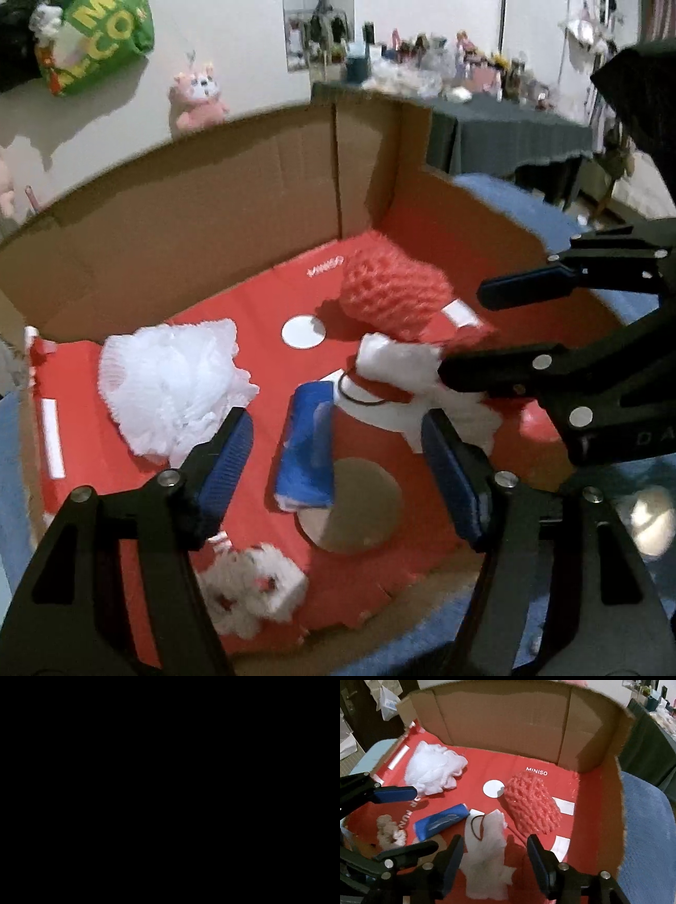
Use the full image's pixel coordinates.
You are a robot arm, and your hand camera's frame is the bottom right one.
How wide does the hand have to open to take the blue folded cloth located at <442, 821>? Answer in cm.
2.2 cm
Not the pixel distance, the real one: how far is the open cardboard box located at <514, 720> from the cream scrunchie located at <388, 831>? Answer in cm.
23.9 cm
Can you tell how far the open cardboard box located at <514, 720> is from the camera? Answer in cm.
19.4 cm
